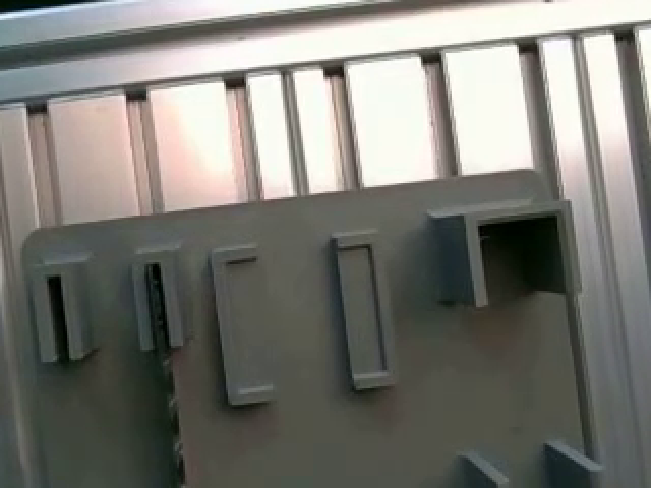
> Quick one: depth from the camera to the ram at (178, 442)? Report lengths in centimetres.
30.6
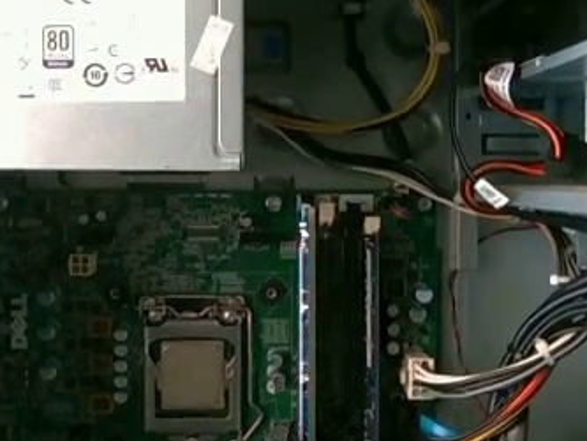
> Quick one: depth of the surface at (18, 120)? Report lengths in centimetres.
19.0
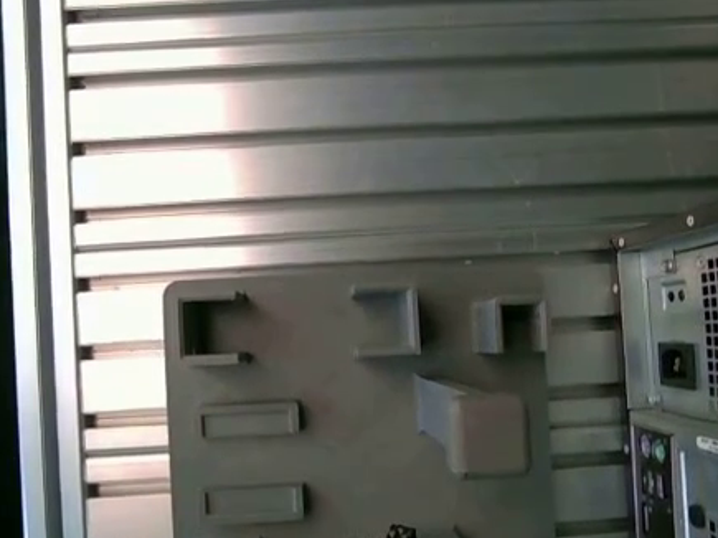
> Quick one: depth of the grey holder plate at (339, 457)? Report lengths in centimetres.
36.6
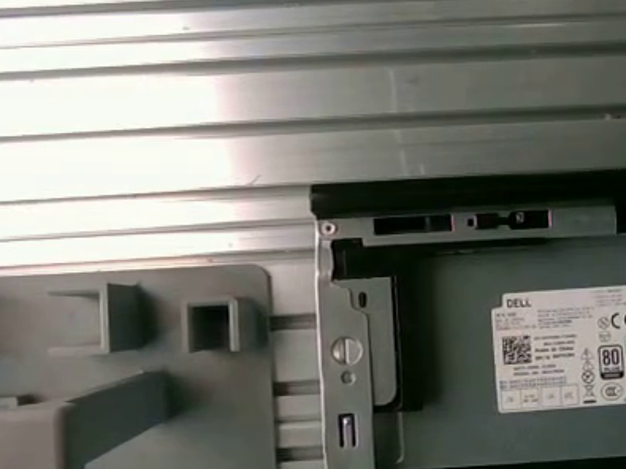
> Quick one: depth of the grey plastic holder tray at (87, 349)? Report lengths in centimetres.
35.1
